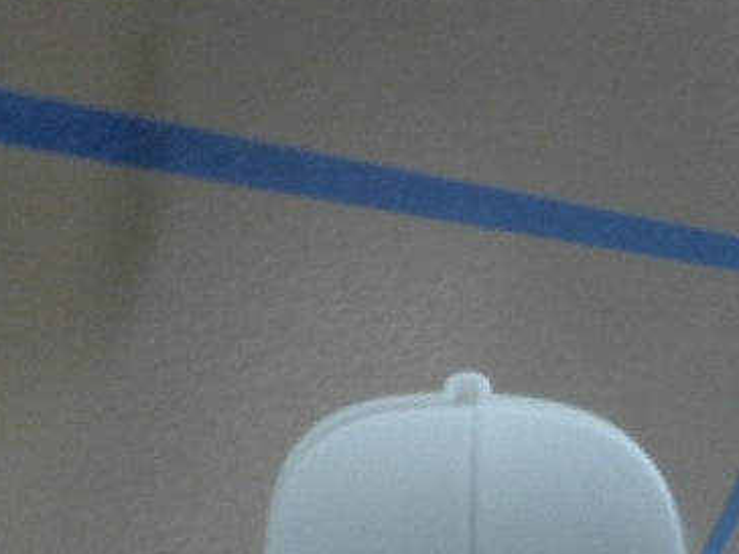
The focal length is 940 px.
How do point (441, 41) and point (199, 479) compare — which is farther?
point (199, 479)

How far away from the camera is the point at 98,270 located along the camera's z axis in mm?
206

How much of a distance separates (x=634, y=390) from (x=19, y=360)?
0.179 meters

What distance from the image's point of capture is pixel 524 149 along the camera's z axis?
0.241 meters

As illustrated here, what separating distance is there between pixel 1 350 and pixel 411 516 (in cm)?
10.6

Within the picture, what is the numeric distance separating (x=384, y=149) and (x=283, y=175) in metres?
0.026

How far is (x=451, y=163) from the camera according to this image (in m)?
0.234

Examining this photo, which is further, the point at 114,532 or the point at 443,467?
the point at 114,532

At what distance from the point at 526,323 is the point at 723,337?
7.6 centimetres

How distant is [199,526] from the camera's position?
0.824 feet

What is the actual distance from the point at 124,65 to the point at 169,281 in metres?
0.049

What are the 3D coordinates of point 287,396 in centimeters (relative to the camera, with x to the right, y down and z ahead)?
(-2.1, 3.0, 24.4)

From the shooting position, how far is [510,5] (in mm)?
221

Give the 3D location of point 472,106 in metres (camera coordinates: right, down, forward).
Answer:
(0.025, -0.042, 0.229)

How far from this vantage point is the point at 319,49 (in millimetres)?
208

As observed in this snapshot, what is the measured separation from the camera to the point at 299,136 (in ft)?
0.702

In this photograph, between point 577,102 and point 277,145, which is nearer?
point 277,145

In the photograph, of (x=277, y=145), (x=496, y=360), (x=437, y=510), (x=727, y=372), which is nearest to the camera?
(x=437, y=510)

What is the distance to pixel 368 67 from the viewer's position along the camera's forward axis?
0.214 m

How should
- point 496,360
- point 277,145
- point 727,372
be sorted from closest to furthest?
point 277,145, point 496,360, point 727,372

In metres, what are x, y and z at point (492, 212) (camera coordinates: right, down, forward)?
(0.032, -0.017, 0.245)

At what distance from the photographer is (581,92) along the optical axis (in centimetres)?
24.0

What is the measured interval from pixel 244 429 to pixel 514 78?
111 millimetres
